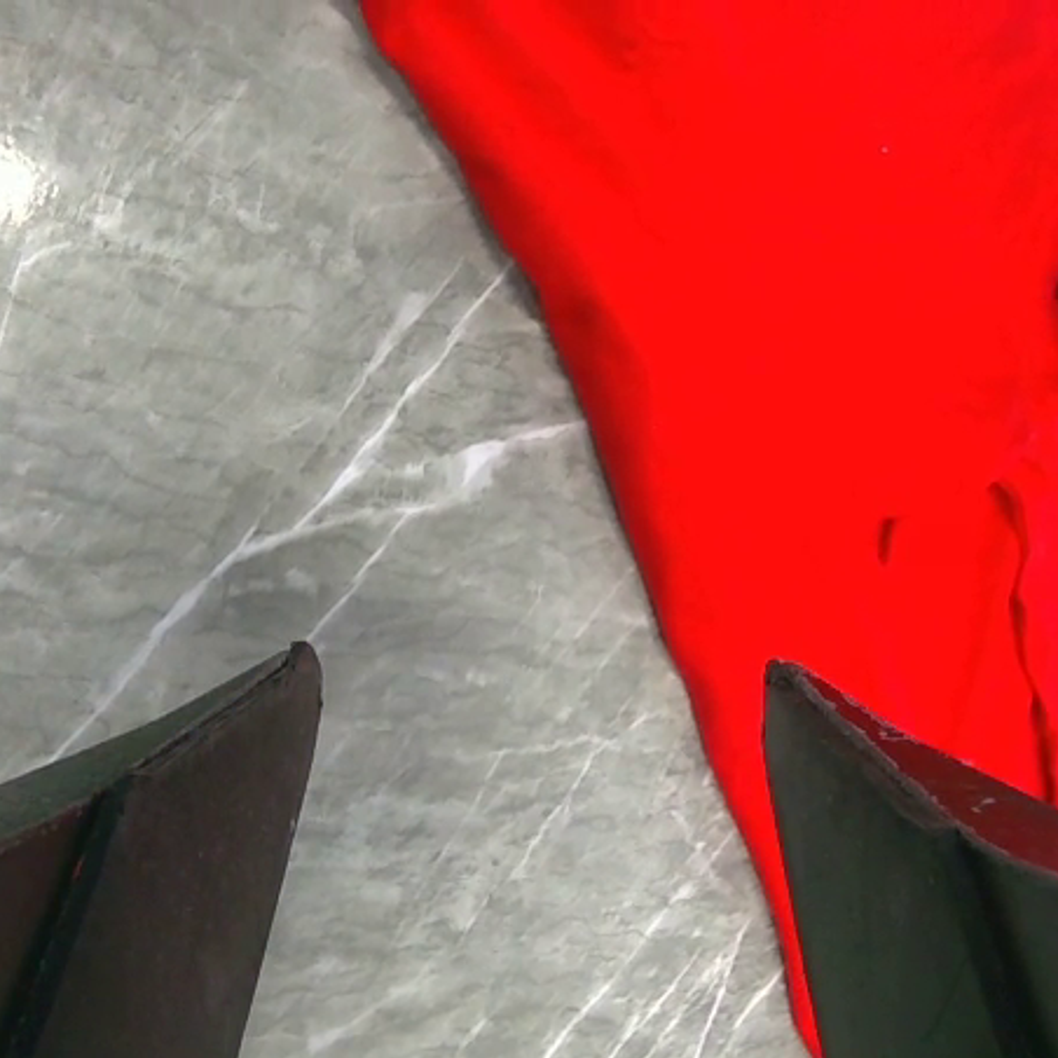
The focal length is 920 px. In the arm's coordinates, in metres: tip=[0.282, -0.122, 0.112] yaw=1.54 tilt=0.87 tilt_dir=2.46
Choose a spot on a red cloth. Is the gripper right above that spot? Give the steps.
Red cloth: at (794, 221)
Going straight down, the gripper lands at: (319, 562)
Gap right in the picture ≈ 0.147 m
Gap up in the picture ≈ 0.093 m
Picture right, in the arm's axes = (cos(yaw), sin(yaw)) = (cos(1.54), sin(1.54)) = (0.031, 1.000)
Picture up, in the arm's axes = (-sin(yaw), cos(yaw)) = (-1.000, 0.031)
Move = gap right × picture right + gap up × picture up = 0.147 × (0.031, 1.000) + 0.093 × (-1.000, 0.031) = (-0.088, 0.150) m
Goal = tip + move = (0.282, -0.122) + (-0.088, 0.150) = (0.194, 0.028) m
Distance to move = √((-0.088)² + 0.150²) = 0.174 m
Lined up (within 0.02 m)? 0.174 ≥ 0.02, so no
